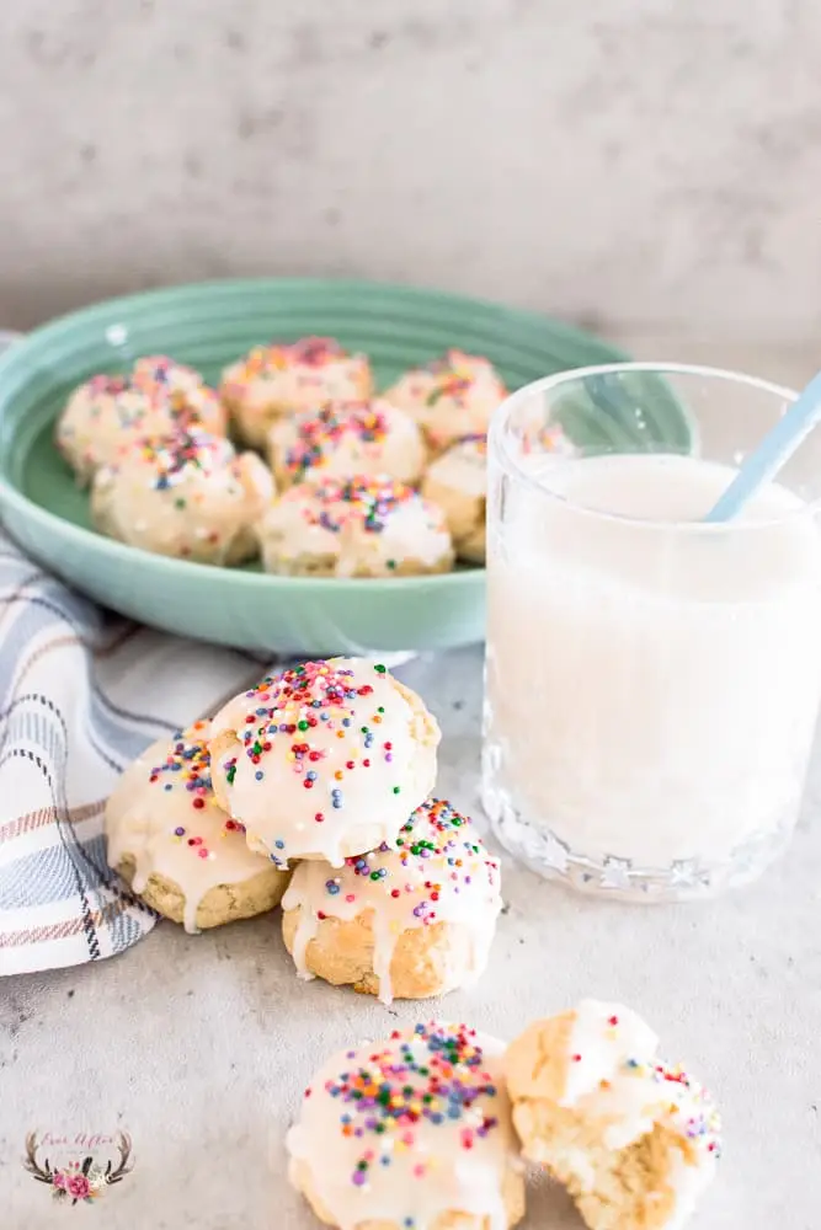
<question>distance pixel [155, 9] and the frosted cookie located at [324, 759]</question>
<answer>Roughly 31.5 cm.</answer>
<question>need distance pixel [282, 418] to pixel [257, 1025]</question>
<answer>Roughly 25.5 cm.</answer>
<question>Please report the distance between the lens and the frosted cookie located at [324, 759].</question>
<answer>Roughly 50.5 cm.</answer>
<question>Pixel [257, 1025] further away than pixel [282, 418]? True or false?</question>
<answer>False.</answer>
